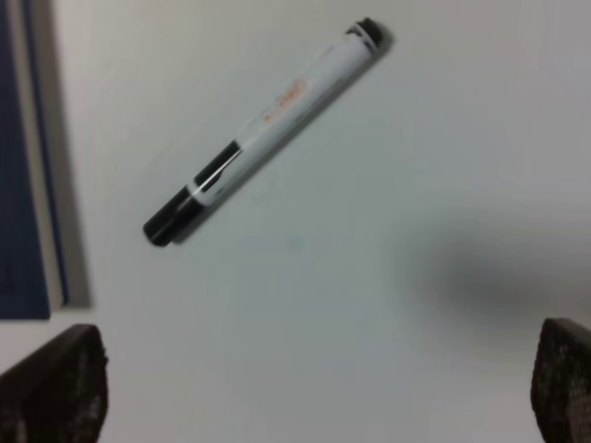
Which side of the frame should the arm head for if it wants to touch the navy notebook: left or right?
left

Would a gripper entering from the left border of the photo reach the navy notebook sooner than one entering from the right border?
yes

